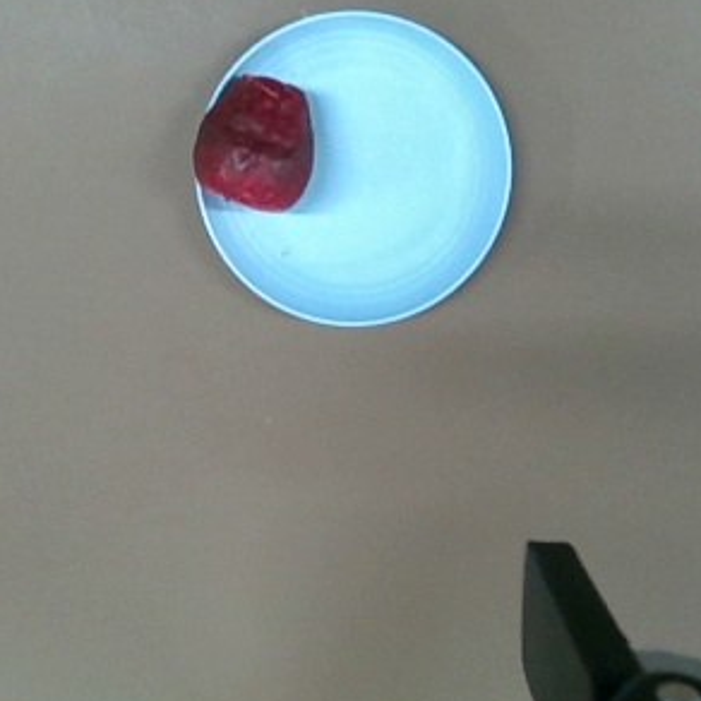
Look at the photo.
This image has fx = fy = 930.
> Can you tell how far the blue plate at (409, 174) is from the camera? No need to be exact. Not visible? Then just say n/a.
60 cm.
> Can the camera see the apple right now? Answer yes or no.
Yes.
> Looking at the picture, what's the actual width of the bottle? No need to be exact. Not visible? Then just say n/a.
n/a
